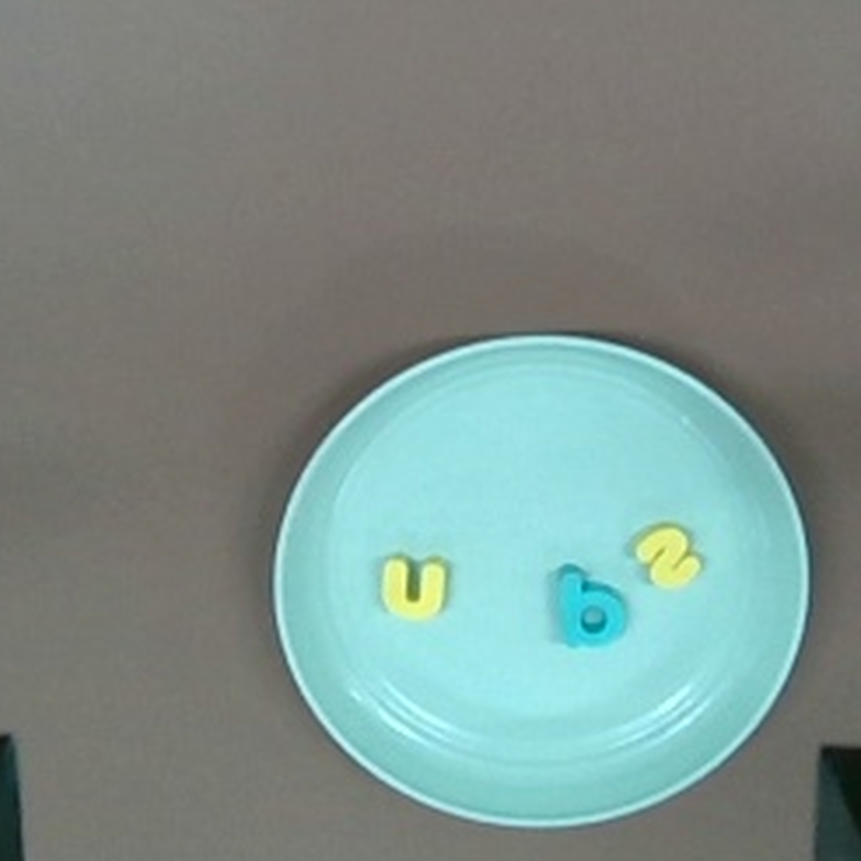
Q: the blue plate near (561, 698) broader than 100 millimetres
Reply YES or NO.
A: YES.
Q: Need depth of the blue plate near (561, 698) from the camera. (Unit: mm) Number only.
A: 534
